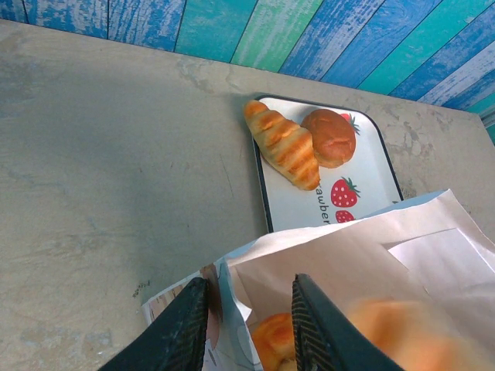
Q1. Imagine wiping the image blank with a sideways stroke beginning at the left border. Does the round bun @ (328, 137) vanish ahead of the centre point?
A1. No

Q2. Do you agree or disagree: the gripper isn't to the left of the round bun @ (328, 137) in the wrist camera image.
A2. Disagree

